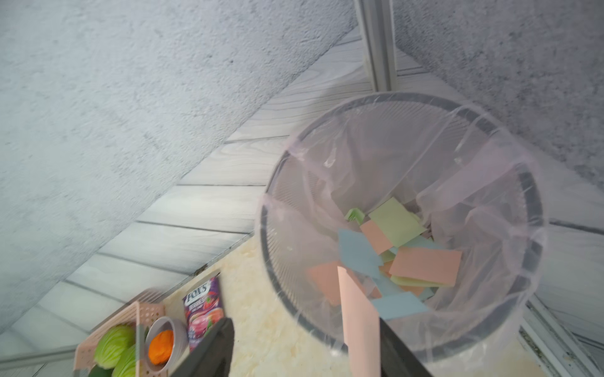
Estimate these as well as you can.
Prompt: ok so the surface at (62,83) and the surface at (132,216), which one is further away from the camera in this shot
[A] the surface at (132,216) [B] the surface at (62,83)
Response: A

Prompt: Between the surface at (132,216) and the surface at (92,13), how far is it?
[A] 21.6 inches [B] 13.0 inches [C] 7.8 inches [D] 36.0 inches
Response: B

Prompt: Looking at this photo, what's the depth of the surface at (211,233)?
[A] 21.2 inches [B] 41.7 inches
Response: A

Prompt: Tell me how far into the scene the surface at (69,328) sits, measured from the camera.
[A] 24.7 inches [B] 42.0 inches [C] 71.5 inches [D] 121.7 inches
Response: A

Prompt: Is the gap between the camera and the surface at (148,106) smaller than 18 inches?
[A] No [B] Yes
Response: B

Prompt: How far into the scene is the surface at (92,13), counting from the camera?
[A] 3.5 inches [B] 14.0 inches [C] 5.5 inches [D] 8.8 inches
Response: D

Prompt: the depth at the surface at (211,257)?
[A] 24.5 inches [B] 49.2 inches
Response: A

